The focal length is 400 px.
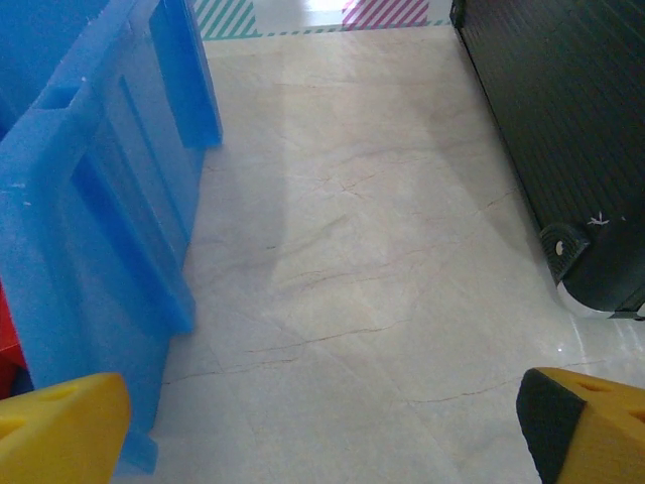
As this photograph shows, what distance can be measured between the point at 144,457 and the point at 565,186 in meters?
0.192

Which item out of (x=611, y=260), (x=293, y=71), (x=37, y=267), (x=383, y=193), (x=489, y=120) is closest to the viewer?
(x=37, y=267)

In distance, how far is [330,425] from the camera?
0.497ft

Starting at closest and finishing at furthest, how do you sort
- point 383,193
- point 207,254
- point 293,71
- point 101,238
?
point 101,238 → point 207,254 → point 383,193 → point 293,71

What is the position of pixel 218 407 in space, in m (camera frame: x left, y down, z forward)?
(0.040, 0.066, 0.157)

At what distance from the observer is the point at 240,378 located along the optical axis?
0.164 metres

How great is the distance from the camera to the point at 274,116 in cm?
28.6

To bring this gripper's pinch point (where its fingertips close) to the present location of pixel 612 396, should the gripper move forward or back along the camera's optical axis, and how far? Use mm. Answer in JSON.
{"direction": "back", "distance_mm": 19}

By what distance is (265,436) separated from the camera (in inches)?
5.90

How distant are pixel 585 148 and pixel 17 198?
0.184 meters

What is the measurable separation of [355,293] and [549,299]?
0.090 meters

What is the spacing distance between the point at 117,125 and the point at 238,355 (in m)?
0.102

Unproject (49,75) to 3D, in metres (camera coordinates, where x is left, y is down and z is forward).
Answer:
(0.171, -0.107, 0.250)

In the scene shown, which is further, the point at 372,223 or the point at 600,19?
the point at 372,223

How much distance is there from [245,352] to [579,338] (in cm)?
14.5

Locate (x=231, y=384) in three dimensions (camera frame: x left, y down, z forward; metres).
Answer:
(0.036, 0.058, 0.163)

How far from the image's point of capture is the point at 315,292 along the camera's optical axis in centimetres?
19.0

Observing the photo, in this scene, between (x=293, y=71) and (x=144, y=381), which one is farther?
(x=293, y=71)

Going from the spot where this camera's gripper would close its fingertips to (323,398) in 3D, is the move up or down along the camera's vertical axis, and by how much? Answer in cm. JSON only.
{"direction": "down", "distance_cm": 2.7}

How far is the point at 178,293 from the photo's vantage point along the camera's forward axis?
6.47 inches

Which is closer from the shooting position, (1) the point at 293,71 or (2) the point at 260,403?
(2) the point at 260,403

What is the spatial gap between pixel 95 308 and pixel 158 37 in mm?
127

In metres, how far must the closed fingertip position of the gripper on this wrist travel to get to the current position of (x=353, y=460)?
0.068

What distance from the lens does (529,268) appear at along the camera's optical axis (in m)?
0.194

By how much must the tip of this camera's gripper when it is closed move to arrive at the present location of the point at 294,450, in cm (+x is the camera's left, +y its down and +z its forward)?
(1.0, 4.2, 5.3)

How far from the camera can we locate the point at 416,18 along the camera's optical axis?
38.7cm

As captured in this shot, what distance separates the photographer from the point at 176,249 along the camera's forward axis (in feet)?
0.619
